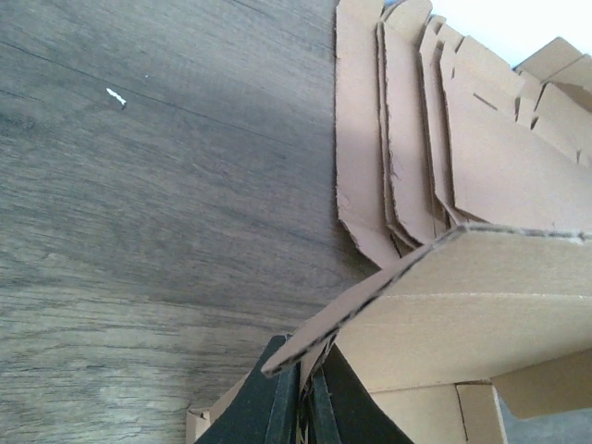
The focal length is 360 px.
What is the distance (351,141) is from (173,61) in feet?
0.53

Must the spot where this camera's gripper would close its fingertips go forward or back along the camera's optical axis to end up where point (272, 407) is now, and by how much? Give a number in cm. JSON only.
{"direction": "back", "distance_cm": 3.7}

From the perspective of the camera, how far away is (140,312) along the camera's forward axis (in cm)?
20.2

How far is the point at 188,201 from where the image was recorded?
238mm

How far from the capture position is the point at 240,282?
0.780 feet

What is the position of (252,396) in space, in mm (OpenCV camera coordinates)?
(-8, 29, 62)

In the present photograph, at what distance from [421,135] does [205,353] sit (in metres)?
0.30

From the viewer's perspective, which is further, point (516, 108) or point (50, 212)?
point (516, 108)

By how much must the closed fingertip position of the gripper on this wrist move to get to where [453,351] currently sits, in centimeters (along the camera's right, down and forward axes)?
(7.8, 2.9, 8.8)

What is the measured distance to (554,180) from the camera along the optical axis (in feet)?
1.63

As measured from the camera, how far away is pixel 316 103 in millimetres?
332

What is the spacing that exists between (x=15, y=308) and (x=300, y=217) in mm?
180

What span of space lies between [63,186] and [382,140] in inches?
10.42

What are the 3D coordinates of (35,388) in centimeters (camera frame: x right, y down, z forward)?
(-12.4, 7.7, 16.9)

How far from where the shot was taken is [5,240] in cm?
18.2

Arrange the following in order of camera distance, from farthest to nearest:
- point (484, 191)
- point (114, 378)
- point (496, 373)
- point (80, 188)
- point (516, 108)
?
point (516, 108)
point (484, 191)
point (496, 373)
point (80, 188)
point (114, 378)

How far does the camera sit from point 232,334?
22.3cm

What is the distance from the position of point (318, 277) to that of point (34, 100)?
0.21m

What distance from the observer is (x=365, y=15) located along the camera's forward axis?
409 millimetres

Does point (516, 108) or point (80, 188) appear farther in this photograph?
point (516, 108)

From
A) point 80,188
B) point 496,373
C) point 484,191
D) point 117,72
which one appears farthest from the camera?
point 484,191

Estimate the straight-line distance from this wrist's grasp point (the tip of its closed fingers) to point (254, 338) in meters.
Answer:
0.14

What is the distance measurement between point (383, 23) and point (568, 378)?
0.39 meters

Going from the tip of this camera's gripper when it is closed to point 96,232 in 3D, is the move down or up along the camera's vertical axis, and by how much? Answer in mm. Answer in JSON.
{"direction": "up", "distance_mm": 30}

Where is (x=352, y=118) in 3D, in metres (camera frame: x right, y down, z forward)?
(0.051, -0.101, 0.345)

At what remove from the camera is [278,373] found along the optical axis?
70 millimetres

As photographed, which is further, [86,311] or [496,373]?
[496,373]
